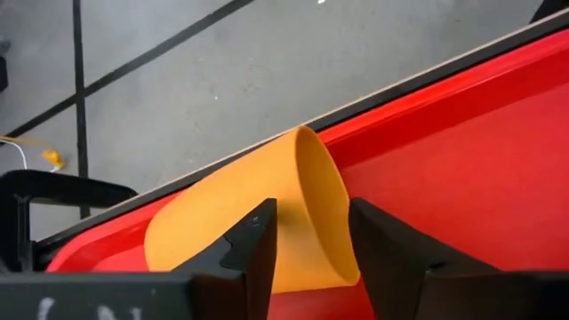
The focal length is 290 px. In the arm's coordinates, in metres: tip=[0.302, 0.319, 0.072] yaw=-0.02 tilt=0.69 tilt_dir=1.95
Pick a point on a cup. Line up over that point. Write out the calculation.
Cup: at (298, 233)
Spot straight below the gripper: (313, 213)
Error right in the picture: about -0.006 m
Error up in the picture: about -0.007 m
Picture right, in the arm's axes = (cos(yaw), sin(yaw)) = (cos(-0.02), sin(-0.02)) = (1.000, -0.020)
Picture up, in the arm's axes = (-sin(yaw), cos(yaw)) = (0.020, 1.000)
Move = error right * picture right + error up * picture up = -0.006 * (1.000, -0.020) + (-0.007) * (0.020, 1.000) = (-0.006, -0.007) m
Goal = tip + move = (0.302, 0.319) + (-0.006, -0.007) = (0.296, 0.312) m
Length of the move = sqrt((-0.006)^2 + (-0.007)^2) = 0.009 m
Already lined up (within 0.02 m)? 0.009 < 0.02, so yes
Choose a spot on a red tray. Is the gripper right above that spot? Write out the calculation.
Red tray: at (462, 151)
Spot straight below the gripper: (313, 213)
Error right in the picture: about 0.070 m
Error up in the picture: about 0.037 m
Picture right, in the arm's axes = (cos(yaw), sin(yaw)) = (cos(-0.02), sin(-0.02)) = (1.000, -0.020)
Picture up, in the arm's axes = (-sin(yaw), cos(yaw)) = (0.020, 1.000)
Move = error right * picture right + error up * picture up = 0.070 * (1.000, -0.020) + 0.037 * (0.020, 1.000) = (0.071, 0.036) m
Goal = tip + move = (0.302, 0.319) + (0.071, 0.036) = (0.373, 0.355) m
Length of the move = sqrt(0.071^2 + 0.036^2) = 0.080 m
Lined up (within 0.02 m)? 0.080 >= 0.02, so no
